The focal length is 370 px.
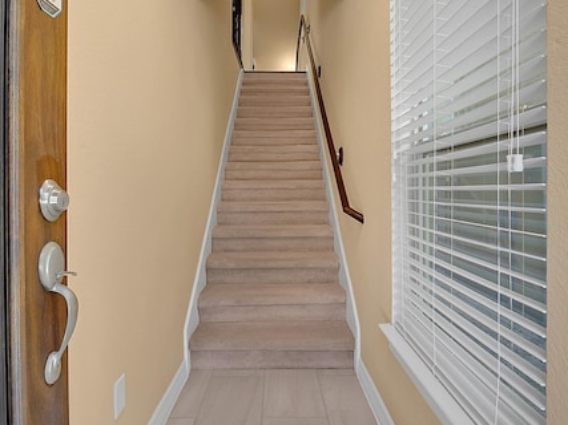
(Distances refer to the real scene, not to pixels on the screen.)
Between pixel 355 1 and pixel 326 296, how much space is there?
1.90 metres

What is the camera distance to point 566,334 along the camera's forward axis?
27.0 inches

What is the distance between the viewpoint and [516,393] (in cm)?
88

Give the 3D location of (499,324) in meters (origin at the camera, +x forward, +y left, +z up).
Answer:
(0.91, -0.52, -0.27)

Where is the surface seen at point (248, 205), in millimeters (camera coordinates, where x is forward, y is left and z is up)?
(3297, 325, 74)

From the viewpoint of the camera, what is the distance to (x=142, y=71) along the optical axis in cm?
153

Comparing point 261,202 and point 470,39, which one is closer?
point 470,39

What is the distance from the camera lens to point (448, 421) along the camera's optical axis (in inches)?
41.7

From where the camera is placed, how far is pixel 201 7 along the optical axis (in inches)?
106

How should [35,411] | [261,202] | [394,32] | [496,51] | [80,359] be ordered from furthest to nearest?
[261,202] > [394,32] > [80,359] > [496,51] > [35,411]

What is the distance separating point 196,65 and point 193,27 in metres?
0.26

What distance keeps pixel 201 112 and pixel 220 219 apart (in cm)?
99

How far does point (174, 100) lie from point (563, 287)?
190 cm

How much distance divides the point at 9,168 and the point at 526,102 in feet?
3.32

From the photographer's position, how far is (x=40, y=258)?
614mm

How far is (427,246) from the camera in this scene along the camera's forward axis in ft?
4.48

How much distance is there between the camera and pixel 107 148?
121cm

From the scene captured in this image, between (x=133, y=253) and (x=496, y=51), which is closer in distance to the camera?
(x=496, y=51)

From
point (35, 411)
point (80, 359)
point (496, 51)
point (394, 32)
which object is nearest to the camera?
point (35, 411)

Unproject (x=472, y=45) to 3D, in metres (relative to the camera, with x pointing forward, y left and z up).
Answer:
(0.98, -0.51, 0.46)

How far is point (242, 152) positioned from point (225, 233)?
1217 millimetres

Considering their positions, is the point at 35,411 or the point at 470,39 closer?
the point at 35,411

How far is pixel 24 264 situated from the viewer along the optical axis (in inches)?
23.0
